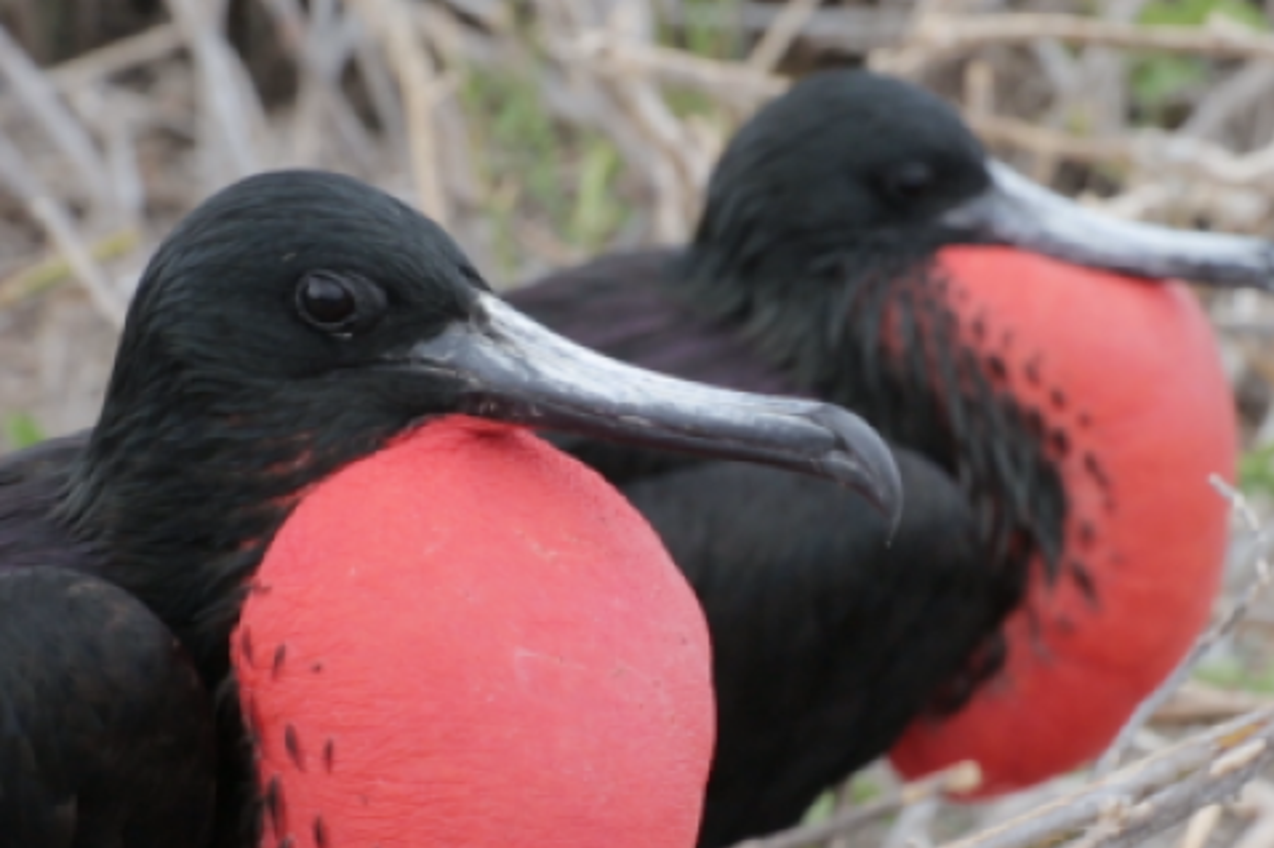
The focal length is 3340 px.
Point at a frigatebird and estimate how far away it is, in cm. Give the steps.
Location: (971, 422)
Opposite edges: (859, 70), (987, 790)
Apparent size = √((987 - 859)² + (790 - 70)²) = 731 px
Real size ≈ 20.5 cm
Depth = focal length × real size / apparent size = 3340 × 20.5 / 731 = 93.7 cm
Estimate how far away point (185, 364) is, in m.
0.723
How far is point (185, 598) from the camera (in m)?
0.729
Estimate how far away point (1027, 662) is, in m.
0.944
